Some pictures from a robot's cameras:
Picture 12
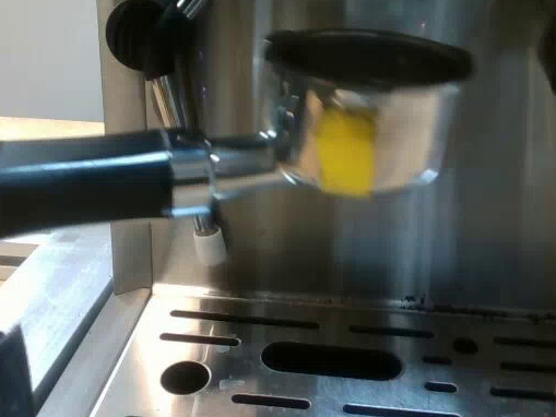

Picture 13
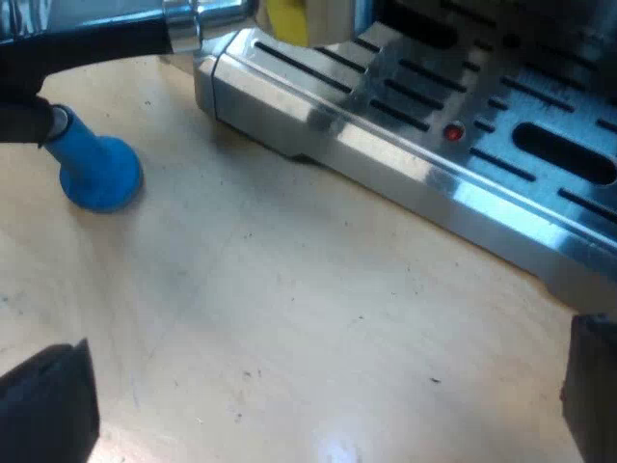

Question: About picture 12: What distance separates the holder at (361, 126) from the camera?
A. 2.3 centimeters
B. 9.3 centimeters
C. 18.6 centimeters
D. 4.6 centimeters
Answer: C

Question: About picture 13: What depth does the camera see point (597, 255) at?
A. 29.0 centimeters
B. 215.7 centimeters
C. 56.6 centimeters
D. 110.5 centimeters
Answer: A

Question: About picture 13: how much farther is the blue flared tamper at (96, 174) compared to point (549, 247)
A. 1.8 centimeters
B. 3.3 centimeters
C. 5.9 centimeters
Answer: C

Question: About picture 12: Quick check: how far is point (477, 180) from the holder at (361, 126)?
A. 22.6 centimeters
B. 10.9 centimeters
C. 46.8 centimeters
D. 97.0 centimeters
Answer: B

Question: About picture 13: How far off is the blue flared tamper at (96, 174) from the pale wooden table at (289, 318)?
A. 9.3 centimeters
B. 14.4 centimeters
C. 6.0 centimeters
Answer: B

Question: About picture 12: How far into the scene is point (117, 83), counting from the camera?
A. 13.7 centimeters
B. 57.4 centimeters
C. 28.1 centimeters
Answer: C

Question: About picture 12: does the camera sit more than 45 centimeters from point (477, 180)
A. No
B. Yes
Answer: A

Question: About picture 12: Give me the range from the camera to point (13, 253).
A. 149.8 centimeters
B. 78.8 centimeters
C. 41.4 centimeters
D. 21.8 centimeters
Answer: C

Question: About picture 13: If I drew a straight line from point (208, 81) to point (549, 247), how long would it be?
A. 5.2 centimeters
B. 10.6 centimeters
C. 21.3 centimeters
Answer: C

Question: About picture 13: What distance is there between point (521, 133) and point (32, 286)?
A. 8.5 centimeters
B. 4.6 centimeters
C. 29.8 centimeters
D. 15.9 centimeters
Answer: C

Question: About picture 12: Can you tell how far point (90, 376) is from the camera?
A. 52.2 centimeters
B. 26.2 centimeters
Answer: B

